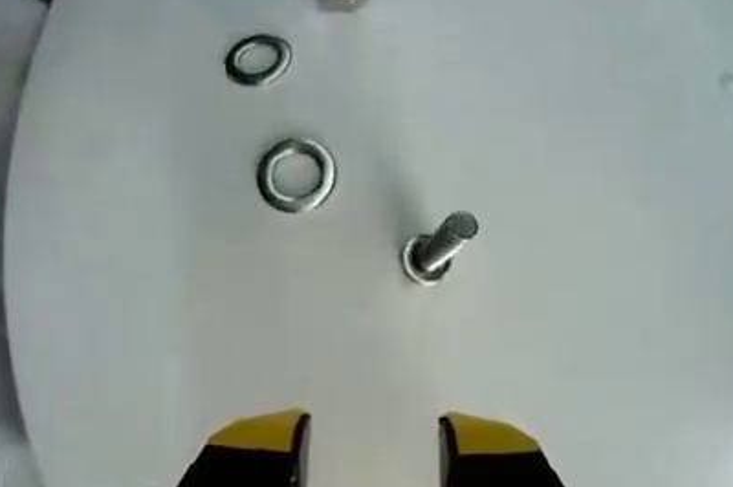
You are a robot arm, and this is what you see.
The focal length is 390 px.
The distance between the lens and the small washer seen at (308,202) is 16.3cm.
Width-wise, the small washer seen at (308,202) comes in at 3.3cm.
